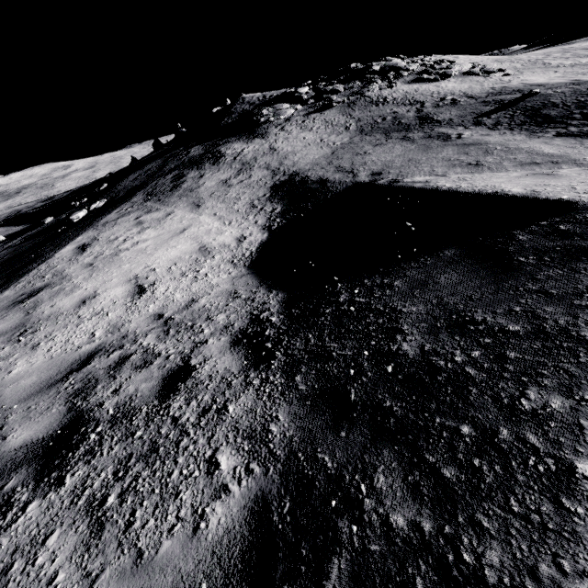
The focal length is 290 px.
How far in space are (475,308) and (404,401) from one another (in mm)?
1329

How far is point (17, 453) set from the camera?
288 centimetres

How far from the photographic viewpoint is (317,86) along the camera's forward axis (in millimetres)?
24188

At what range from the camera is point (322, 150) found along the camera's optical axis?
14.4 m

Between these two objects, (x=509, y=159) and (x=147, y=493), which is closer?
(x=147, y=493)

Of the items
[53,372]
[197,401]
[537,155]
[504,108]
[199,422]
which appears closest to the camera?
[199,422]

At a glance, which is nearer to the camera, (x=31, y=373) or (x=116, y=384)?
(x=116, y=384)

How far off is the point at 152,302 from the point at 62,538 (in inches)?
176

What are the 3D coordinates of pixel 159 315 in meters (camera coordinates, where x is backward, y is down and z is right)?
(-5.50, 0.40, -2.52)

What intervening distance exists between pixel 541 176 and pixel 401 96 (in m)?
16.6

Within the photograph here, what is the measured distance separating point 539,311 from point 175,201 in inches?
495

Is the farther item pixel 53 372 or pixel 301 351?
pixel 53 372

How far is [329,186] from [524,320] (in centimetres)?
881

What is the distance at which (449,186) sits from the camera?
615 cm

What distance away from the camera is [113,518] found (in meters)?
2.09

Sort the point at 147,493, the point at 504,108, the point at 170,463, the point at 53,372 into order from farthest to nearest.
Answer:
the point at 504,108
the point at 53,372
the point at 170,463
the point at 147,493

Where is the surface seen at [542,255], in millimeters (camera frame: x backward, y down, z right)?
(-3234, -419, 2734)

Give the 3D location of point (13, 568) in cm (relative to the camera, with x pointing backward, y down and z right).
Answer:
(-192, 179, -183)

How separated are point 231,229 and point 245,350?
634 centimetres

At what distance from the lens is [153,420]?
2934 millimetres

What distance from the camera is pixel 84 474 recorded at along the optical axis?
249cm

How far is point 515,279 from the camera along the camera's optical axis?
305 cm

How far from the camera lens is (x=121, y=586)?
1.71 meters
